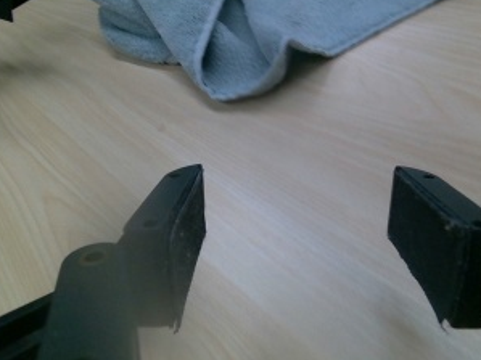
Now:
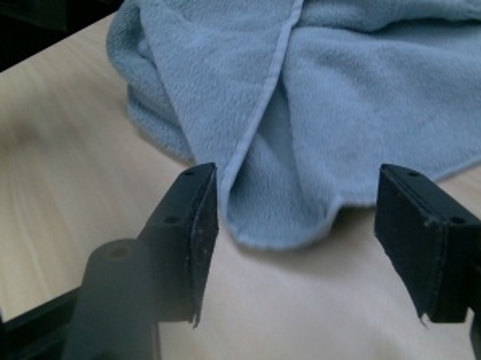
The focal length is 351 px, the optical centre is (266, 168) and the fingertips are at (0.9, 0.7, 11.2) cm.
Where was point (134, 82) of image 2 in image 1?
[105, 2]
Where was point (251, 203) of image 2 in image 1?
[220, 73]
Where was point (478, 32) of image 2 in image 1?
out of view
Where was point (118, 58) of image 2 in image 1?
out of view
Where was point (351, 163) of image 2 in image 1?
[296, 27]
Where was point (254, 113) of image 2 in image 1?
[215, 3]
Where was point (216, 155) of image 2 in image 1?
[187, 36]
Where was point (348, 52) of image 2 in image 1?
out of view
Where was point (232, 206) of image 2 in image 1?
[205, 75]
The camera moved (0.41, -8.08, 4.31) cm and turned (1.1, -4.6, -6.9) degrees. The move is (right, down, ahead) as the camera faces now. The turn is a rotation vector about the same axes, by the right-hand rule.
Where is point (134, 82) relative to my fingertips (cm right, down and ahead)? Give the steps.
Match in image 1: (105, 2)
Lens distortion: small
Without the rotation = (105, 2) rotated by (-1.1, 4.6, 6.9) degrees = (159, -1)
Parallax in y = -1 - 82 = -83 px
Pixels from centre = -1 - 168 = -169 px
Depth = (focal length × move down - pixels from centre × move ahead) / parallax = (351 × (-8.08) - (-169) × 4.31) / (-83) = (-2836.08 - (-728.39)) / (-83) = -2107.69 / (-83) = 25.4 cm
Right of the camera = (x - centre x) × depth / focal length = (134 - 266) × 25.4 / 351 = -9.6 cm
Down from the camera = (y - centre y) × depth / focal length = (82 - 168) × 25.4 / 351 = -6.2 cm
From the fingertips = (right, down, depth) - fingertips = (-9.6, -6.2, 25.4) - (0.9, 0.7, 11.2) = (-10.5, -6.9, 14.2) cm
Between the fingers? no
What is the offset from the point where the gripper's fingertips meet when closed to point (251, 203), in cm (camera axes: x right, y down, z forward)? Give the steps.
Match in image 1: (220, 73)
Lens distortion: small
Without the rotation = (220, 73) rotated by (-1.1, 4.6, 6.9) degrees = (260, 78)
Parallax in y = 78 - 203 = -125 px
Pixels from centre = 78 - 168 = -90 px
Depth = (focal length × move down - pixels from centre × move ahead) / parallax = (351 × (-8.08) - (-90) × 4.31) / (-125) = (-2836.08 - (-387.9)) / (-125) = -2448.18 / (-125) = 19.6 cm
Right of the camera = (x - centre x) × depth / focal length = (251 - 266) × 19.6 / 351 = -0.8 cm
Down from the camera = (y - centre y) × depth / focal length = (203 - 168) × 19.6 / 351 = 2.0 cm
From the fingertips = (right, down, depth) - fingertips = (-0.8, 2.0, 19.6) - (0.9, 0.7, 11.2) = (-1.7, 1.3, 8.4) cm
Between the fingers? no
